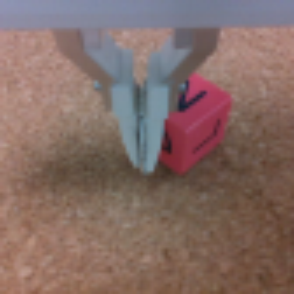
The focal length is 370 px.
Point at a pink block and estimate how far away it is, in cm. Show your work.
Pixel: (190, 131)
Opposite edges: (172, 169), (216, 89)
Span in the image = sqrt((216 - 172)**2 + (169 - 89)**2) = 91 px
Real span ~ 4.6 cm
Depth = focal length * real span / span in the image = 370 * 4.6 / 91 = 18.7 cm
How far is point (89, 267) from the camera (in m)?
0.168
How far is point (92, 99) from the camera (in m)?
0.229
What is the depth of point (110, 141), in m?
0.211
